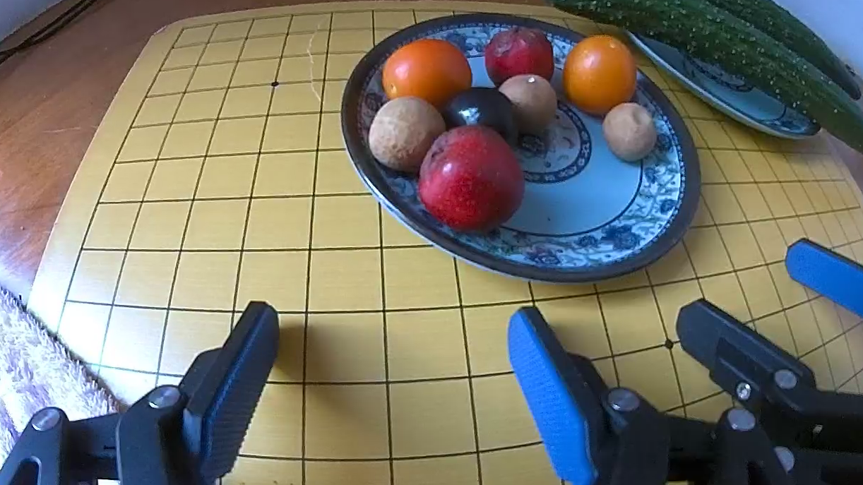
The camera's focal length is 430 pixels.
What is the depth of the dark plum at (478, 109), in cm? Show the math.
Actual span ≈ 2.3 cm
Edges: (449, 100), (515, 121)
Span in the image = √((515 - 449)² + (121 - 100)²) = 69 px
Depth = focal length × actual span / span in the image = 430 × 2.3 / 69 = 14.3 cm
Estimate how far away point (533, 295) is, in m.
0.131
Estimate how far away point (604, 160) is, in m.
0.160
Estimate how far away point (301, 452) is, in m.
0.101
